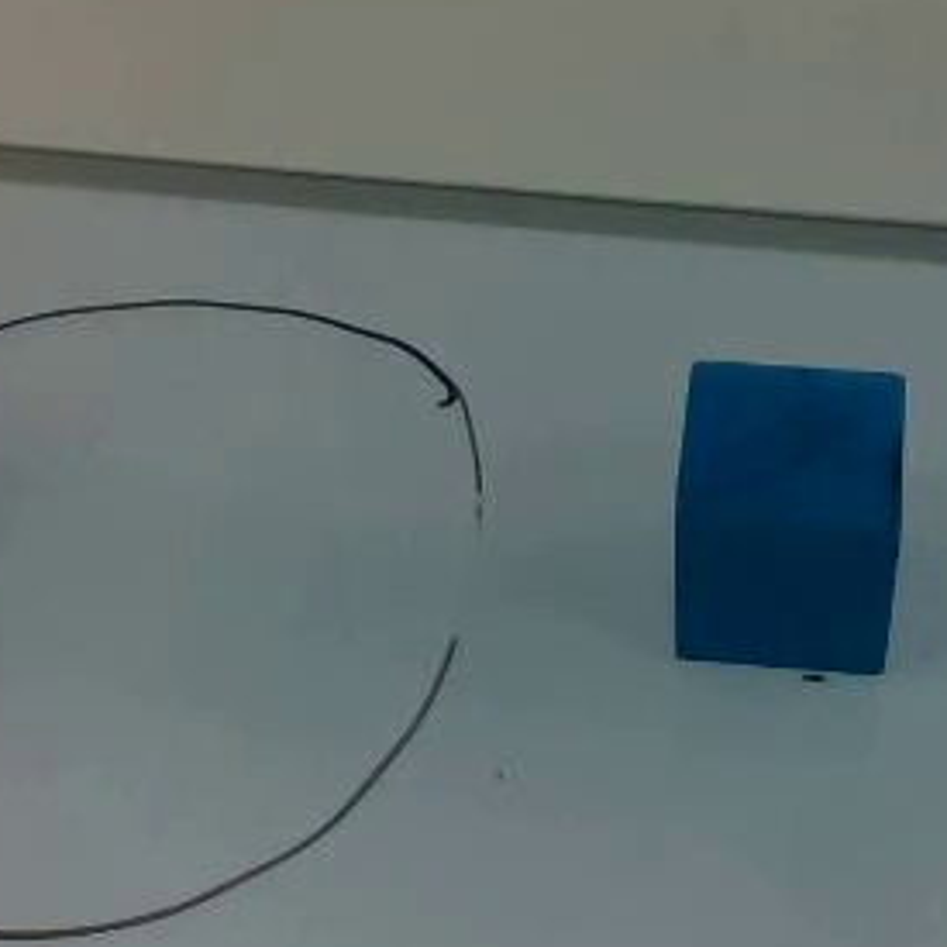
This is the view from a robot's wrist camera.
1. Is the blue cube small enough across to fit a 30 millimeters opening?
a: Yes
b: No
b
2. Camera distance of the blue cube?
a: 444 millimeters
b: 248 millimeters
a
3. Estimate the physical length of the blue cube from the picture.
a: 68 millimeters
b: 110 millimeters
a
